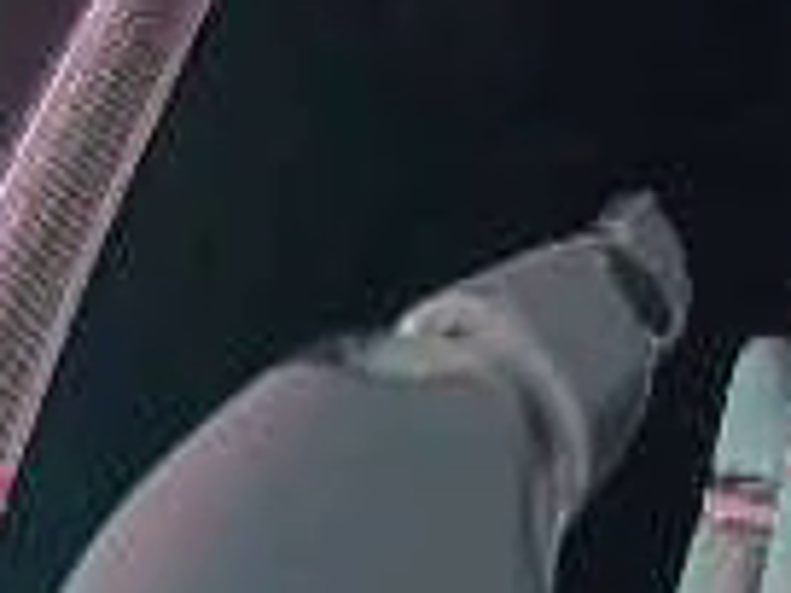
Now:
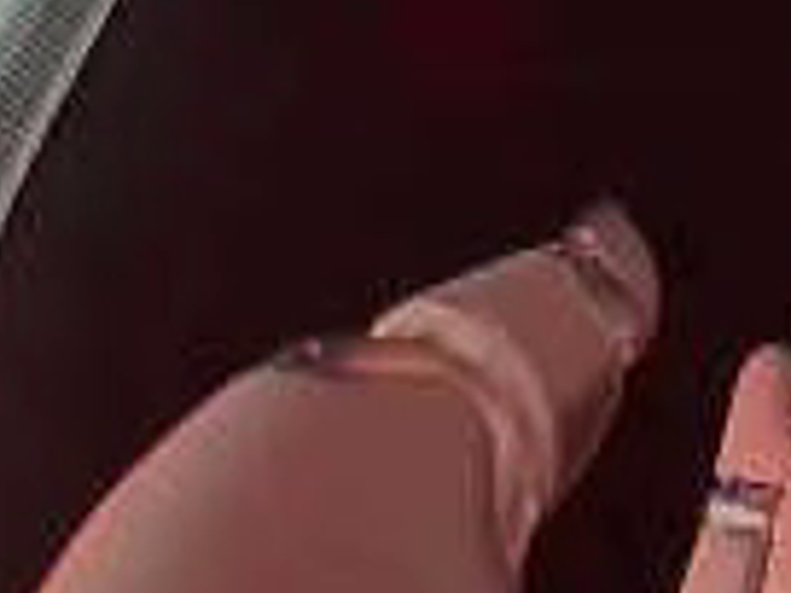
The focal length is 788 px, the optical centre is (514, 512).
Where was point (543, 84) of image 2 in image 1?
[600, 157]
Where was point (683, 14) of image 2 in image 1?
[735, 71]
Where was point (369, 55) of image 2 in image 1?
[422, 142]
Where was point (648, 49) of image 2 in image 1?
[703, 111]
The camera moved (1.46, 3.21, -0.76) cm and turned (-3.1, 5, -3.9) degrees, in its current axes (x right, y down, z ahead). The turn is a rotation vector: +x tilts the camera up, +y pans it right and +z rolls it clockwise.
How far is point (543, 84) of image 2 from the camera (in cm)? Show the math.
In image 1: (600, 157)
Lens distortion: too large to triangulate
Depth by eye ≈ 96.6 cm
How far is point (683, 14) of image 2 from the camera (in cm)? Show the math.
In image 1: (735, 71)
Lens distortion: too large to triangulate
Depth by eye ≈ 92.3 cm
